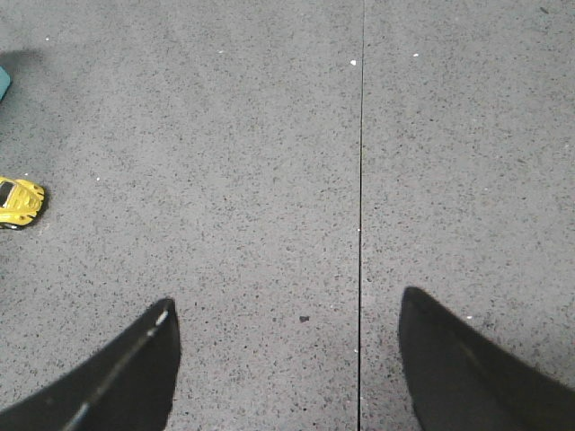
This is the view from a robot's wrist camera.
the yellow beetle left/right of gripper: Left.
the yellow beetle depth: 16.0 in.
